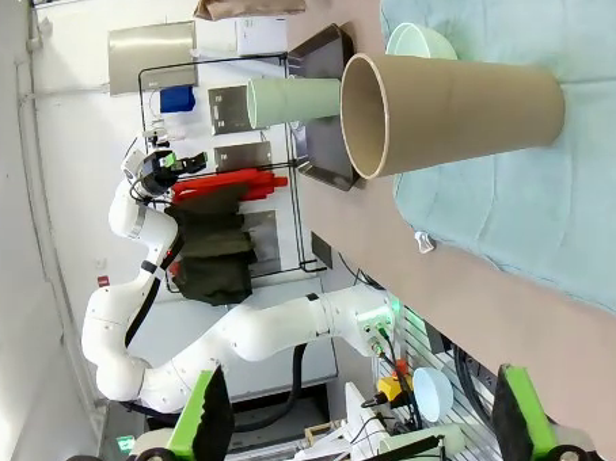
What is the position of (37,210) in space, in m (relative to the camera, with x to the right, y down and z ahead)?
(-2.447, -0.184, 3.986)

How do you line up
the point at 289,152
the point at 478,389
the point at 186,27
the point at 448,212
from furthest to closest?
the point at 289,152
the point at 186,27
the point at 478,389
the point at 448,212

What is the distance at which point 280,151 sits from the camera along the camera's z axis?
4480 mm

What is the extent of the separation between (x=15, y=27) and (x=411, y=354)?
4.185 metres

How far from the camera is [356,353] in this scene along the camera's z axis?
4030mm

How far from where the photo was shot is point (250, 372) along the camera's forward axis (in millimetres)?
4660

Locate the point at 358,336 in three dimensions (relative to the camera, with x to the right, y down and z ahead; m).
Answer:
(0.119, 0.254, 1.152)

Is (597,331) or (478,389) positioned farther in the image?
(478,389)

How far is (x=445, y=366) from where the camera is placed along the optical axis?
3.053 feet

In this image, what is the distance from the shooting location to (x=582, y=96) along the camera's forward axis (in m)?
0.314

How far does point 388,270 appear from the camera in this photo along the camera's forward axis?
76.5cm

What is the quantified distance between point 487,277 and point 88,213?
441.5cm

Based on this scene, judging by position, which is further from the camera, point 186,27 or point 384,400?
point 186,27

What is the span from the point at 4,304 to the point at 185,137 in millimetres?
2098

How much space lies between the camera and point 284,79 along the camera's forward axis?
807mm

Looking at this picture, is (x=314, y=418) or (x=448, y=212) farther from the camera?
(x=314, y=418)

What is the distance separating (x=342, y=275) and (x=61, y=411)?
8.768ft

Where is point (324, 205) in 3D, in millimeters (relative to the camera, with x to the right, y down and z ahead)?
(36, -55, 1068)

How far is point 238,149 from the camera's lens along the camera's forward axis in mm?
4366

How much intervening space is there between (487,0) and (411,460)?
0.784 meters

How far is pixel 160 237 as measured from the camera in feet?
3.950

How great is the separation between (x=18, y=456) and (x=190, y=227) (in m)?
2.494

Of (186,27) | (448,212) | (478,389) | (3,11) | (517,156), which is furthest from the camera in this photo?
(186,27)
